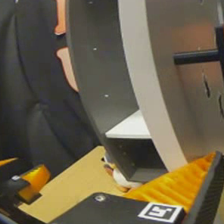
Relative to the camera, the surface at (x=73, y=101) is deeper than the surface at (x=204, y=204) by 108.0 centimeters.
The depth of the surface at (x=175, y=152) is 14.1 centimeters.
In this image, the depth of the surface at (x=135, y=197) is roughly 11.1 centimeters.
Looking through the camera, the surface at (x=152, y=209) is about 8.9 centimeters away.
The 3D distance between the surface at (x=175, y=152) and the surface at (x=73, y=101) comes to 106.9 centimeters.
